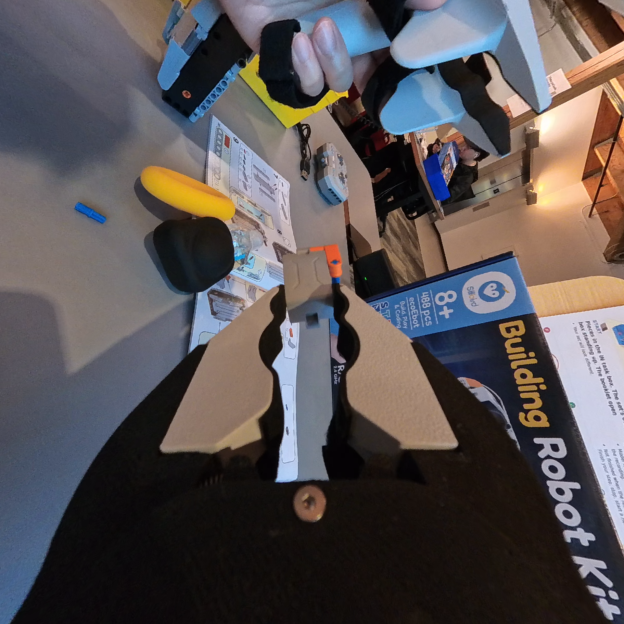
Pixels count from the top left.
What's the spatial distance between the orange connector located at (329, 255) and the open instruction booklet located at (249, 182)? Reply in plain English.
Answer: I get 8.7 in.
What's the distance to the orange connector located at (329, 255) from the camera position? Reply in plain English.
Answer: I'd say 6.0 in.
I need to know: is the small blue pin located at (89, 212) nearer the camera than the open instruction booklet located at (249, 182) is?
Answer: yes
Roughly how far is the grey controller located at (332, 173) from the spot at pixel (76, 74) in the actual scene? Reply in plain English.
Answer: Around 12.9 in, point to point.
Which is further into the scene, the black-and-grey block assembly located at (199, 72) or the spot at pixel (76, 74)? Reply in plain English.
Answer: Farther: the black-and-grey block assembly located at (199, 72)
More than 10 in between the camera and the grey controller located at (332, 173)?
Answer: yes
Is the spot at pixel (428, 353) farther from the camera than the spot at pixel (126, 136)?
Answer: no
